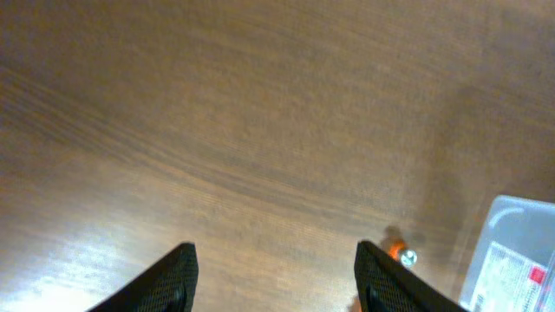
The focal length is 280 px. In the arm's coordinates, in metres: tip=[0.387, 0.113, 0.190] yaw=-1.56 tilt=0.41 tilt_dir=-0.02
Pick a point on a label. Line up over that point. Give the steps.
Label: at (512, 277)
Where the gripper would land: (274, 179)
Gap right in the picture ≈ 0.205 m
Gap up in the picture ≈ -0.075 m
Picture right, in the arm's axes = (cos(yaw), sin(yaw)) = (cos(-1.56), sin(-1.56)) = (0.011, -1.000)
Picture up, in the arm's axes = (-sin(yaw), cos(yaw)) = (1.000, 0.011)
Move = gap right × picture right + gap up × picture up = 0.205 × (0.011, -1.000) + (-0.075) × (1.000, 0.011) = (-0.073, -0.206) m
New position = tip + move = (0.387, 0.113) + (-0.073, -0.206) = (0.314, -0.093) m
Length of the move = √((-0.073)² + (-0.206)²) = 0.219 m
Already lined up (within 0.02 m)? 0.219 ≥ 0.02, so no
